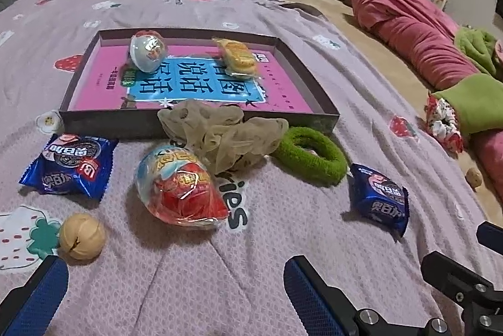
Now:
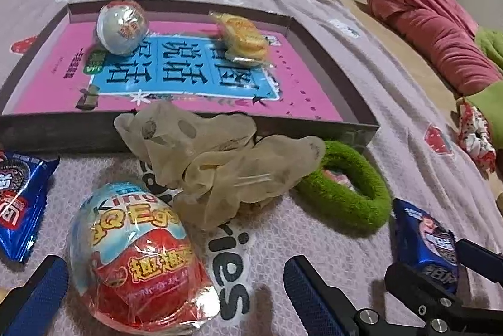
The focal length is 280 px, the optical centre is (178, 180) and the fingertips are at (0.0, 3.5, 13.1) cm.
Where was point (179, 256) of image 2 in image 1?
[204, 176]
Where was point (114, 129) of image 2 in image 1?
[156, 119]
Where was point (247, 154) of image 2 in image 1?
[239, 128]
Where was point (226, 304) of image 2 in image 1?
[232, 219]
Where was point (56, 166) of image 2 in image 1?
[116, 144]
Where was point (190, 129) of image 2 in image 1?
[206, 114]
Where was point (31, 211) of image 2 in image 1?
[102, 170]
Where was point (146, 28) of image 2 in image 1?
[166, 52]
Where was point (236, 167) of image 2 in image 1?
[232, 134]
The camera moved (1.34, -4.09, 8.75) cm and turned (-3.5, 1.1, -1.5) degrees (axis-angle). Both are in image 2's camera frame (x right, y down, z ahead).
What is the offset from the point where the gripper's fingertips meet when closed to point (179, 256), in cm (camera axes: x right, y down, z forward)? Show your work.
In image 1: (204, 176)
Lens distortion: small
Without the rotation = (204, 176) rotated by (3.5, -1.1, 1.5) degrees = (199, 159)
Disparity in y = 159 - 256 = -97 px
Pixels from centre = 159 - 180 = -21 px
Depth = (focal length * move down - pixels from centre * move ahead) / disparity = (280 * (-4.09) - (-21) * 8.75) / (-97) = (-1145.2 - (-183.75)) / (-97) = -961.45 / (-97) = 9.9 cm
Right of the camera = (x - centre x) * depth / focal length = (179 - 178) * 9.9 / 280 = 0.0 cm
Down from the camera = (y - centre y) * depth / focal length = (256 - 180) * 9.9 / 280 = 2.7 cm
From the fingertips = (right, down, depth) - fingertips = (0.0, 2.7, 9.9) - (0.0, 3.5, 13.1) = (0.0, -0.8, -3.2) cm
Is that point where the fingertips would close? maybe
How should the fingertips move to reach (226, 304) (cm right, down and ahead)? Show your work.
In image 1: (232, 219)
Lens distortion: too large to triangulate
Depth by eye ~ 12.3 cm
Right of the camera ~ 2.3 cm
Down from the camera ~ 5.9 cm
From the fingertips = (right, down, depth) - fingertips = (2.3, 5.9, 12.3) - (0.0, 3.5, 13.1) = (2.3, 2.4, -0.8) cm
Is that point where the fingertips would close? no
